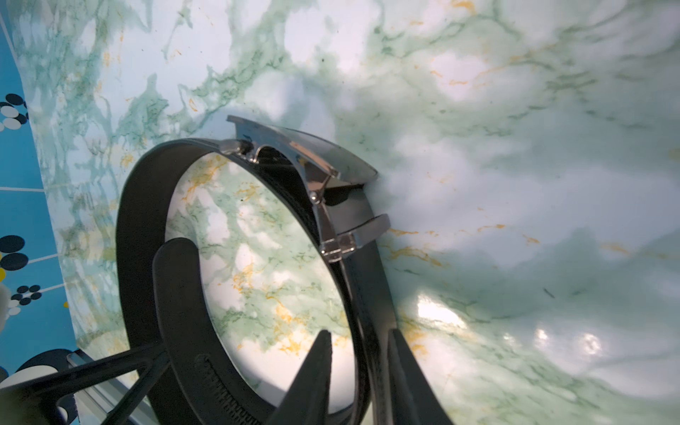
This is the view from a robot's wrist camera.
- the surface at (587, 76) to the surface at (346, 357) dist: 16.5 cm
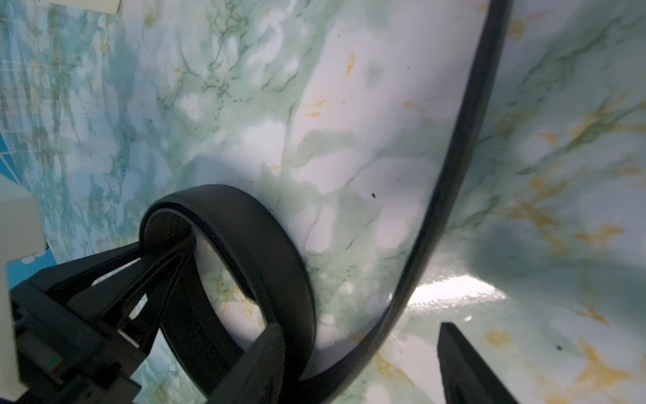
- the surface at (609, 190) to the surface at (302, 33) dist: 13.0 cm
